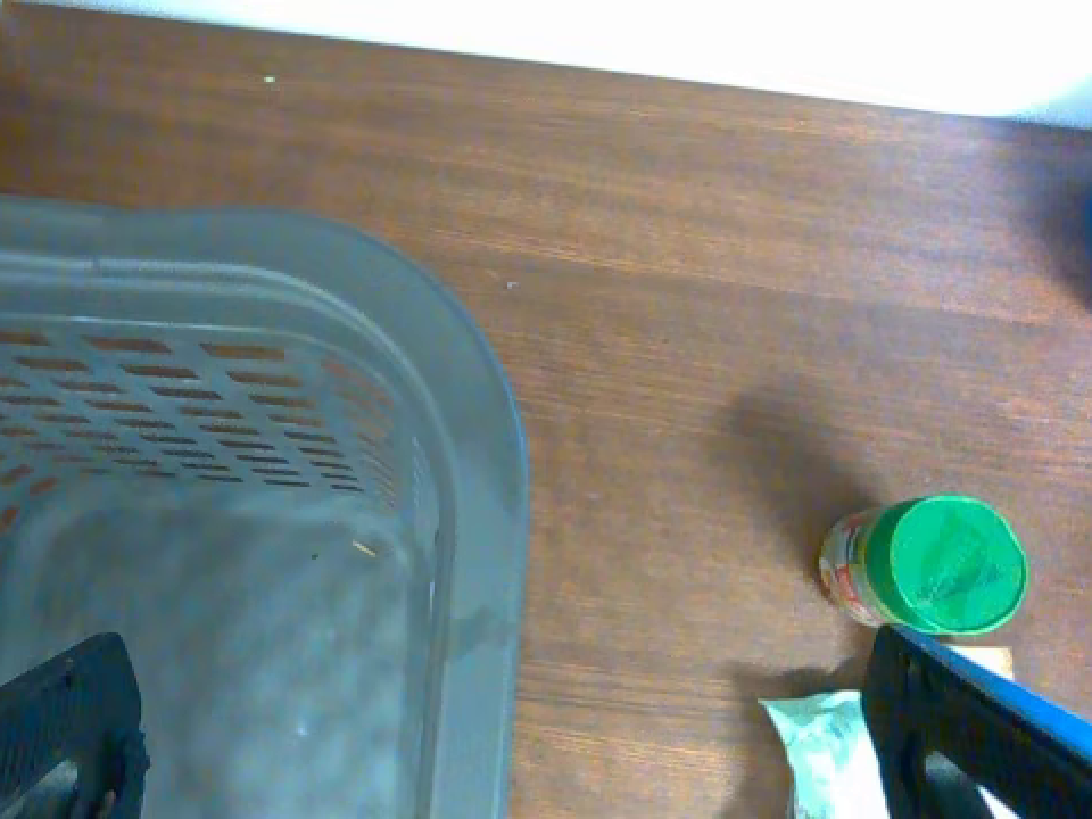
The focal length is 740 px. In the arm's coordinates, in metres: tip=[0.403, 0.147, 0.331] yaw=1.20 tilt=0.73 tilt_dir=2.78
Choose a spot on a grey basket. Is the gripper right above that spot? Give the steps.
Grey basket: pixel (146, 422)
Going straight down, the gripper lands at: (501, 650)
Error right in the image ≈ -0.149 m
Error up in the image ≈ 0.083 m
Image right, in the arm's axes = (cos(yaw), sin(yaw)) = (cos(1.20), sin(1.20)) = (0.362, 0.932)
Image up, in the arm's axes = (-sin(yaw), cos(yaw)) = (-0.932, 0.362)
Move = error right × image right + error up × image up = -0.149 × (0.362, 0.932) + 0.083 × (-0.932, 0.362) = (-0.131, -0.109) m
Goal = tip + move = (0.403, 0.147) + (-0.131, -0.109) = (0.272, 0.038) m
Distance to move = √((-0.131)² + (-0.109)²) = 0.170 m
Lined up (within 0.02 m)? 0.170 ≥ 0.02, so no
